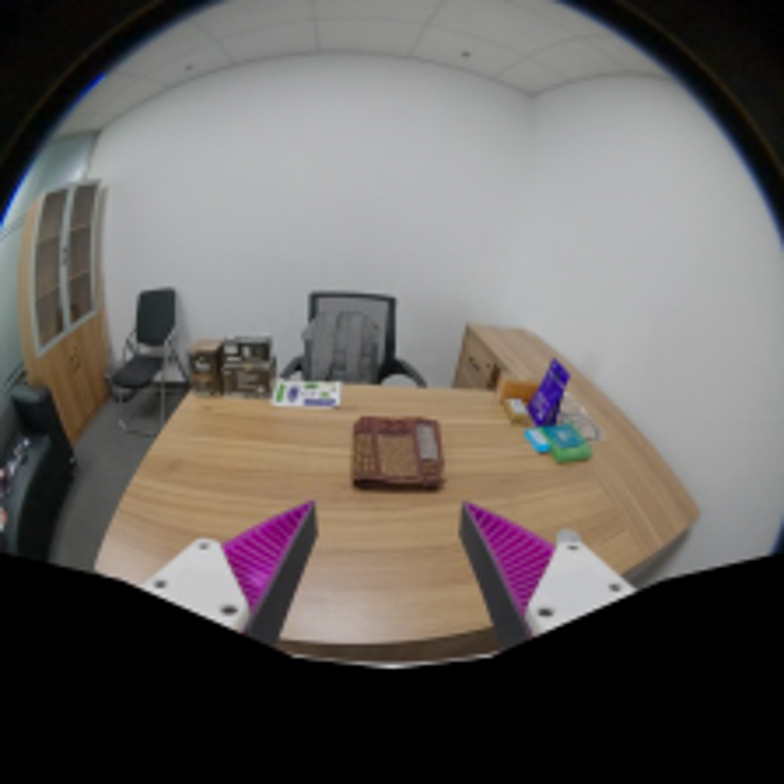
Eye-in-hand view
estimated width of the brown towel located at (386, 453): 18.7 centimetres
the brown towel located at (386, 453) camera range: 64.2 centimetres
